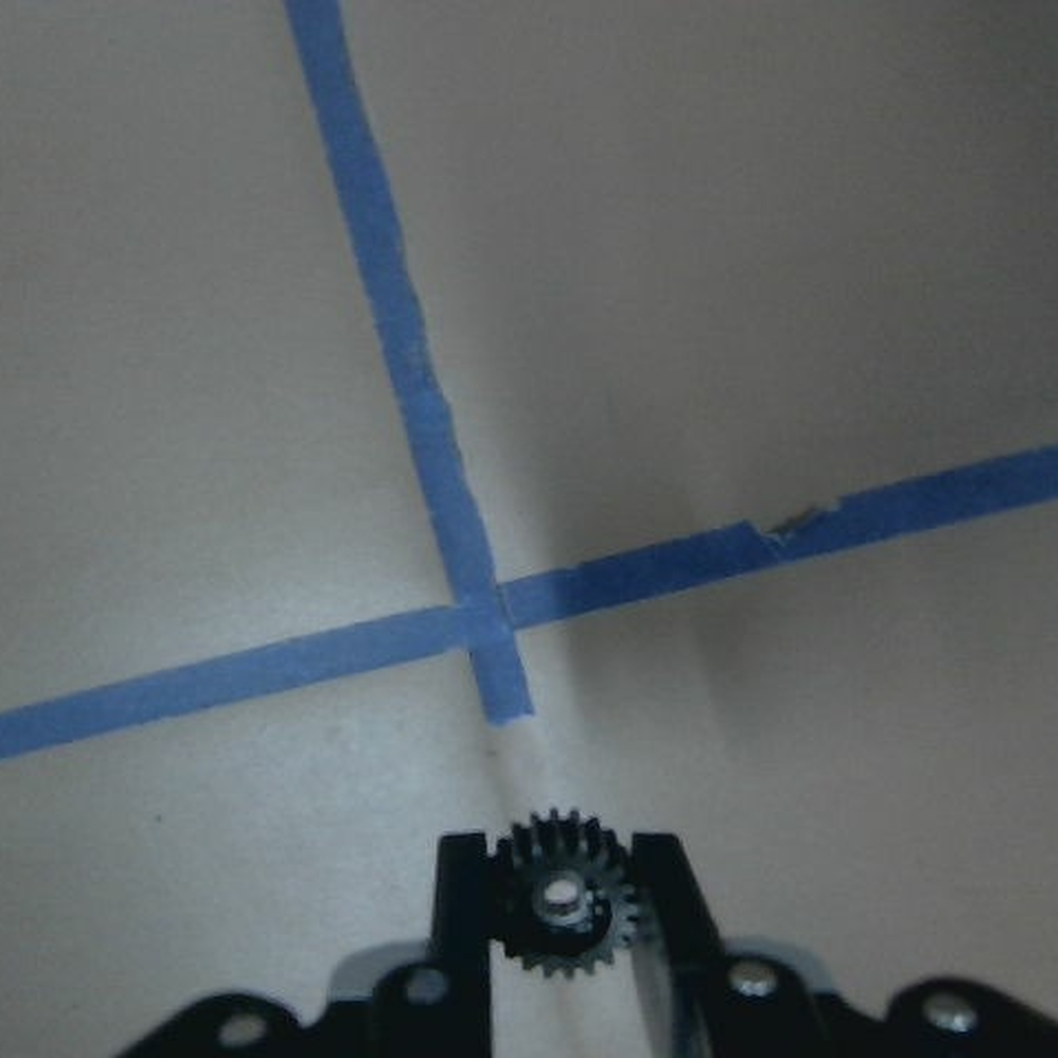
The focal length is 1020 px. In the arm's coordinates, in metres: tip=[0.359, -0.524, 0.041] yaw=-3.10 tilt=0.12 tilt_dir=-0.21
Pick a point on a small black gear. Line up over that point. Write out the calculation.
Small black gear: pixel (569, 909)
Going straight down, the gripper lands at: (559, 900)
Offset right in the image ≈ 0.002 m
Offset up in the image ≈ 0.003 m
Image right, in the arm's axes = (cos(yaw), sin(yaw)) = (cos(-3.10), sin(-3.10)) = (-0.999, -0.042)
Image up, in the arm's axes = (-sin(yaw), cos(yaw)) = (0.042, -0.999)
Move = offset right * image right + offset up * image up = 0.002 * (-0.999, -0.042) + 0.003 * (0.042, -0.999) = (-0.002, -0.003) m
Goal = tip + move = (0.359, -0.524) + (-0.002, -0.003) = (0.357, -0.527) m
Distance to move = sqrt((-0.002)^2 + (-0.003)^2) = 0.004 m
Lined up to begin with (within 0.02 m)? 0.004 < 0.02, so yes
